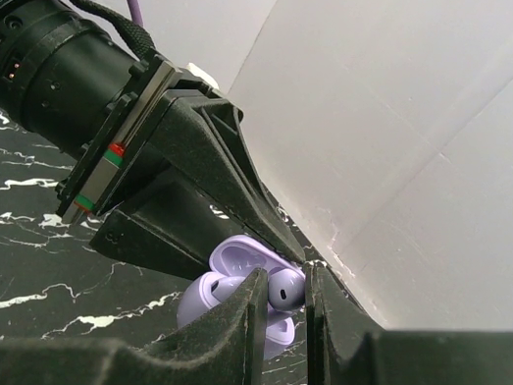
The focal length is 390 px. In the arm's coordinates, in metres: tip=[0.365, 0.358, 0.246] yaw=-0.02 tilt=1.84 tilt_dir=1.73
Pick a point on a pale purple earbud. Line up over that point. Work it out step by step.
Pale purple earbud: pixel (285, 287)
Spot straight below the gripper: (285, 276)
Offset right in the image ≈ 0.002 m
Offset up in the image ≈ -0.004 m
Image right, in the arm's axes = (cos(yaw), sin(yaw)) = (cos(-0.02), sin(-0.02)) = (1.000, -0.020)
Image up, in the arm's axes = (-sin(yaw), cos(yaw)) = (0.020, 1.000)
Move = offset right × image right + offset up × image up = 0.002 × (1.000, -0.020) + (-0.004) × (0.020, 1.000) = (0.002, -0.004) m
New position = tip + move = (0.365, 0.358) + (0.002, -0.004) = (0.367, 0.354) m
Length of the move = √(0.002² + (-0.004)²) = 0.004 m
Already lined up (within 0.02 m)? 0.004 < 0.02, so yes
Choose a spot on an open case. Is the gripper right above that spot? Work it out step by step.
Open case: pixel (195, 302)
Spot straight below the gripper: (285, 276)
Offset right in the image ≈ -0.026 m
Offset up in the image ≈ -0.009 m
Image right, in the arm's axes = (cos(yaw), sin(yaw)) = (cos(-0.02), sin(-0.02)) = (1.000, -0.020)
Image up, in the arm's axes = (-sin(yaw), cos(yaw)) = (0.020, 1.000)
Move = offset right × image right + offset up × image up = -0.026 × (1.000, -0.020) + (-0.009) × (0.020, 1.000) = (-0.026, -0.008) m
New position = tip + move = (0.365, 0.358) + (-0.026, -0.008) = (0.339, 0.350) m
Length of the move = √((-0.026)² + (-0.008)²) = 0.027 m
Lined up (within 0.02 m)? 0.027 ≥ 0.02, so no
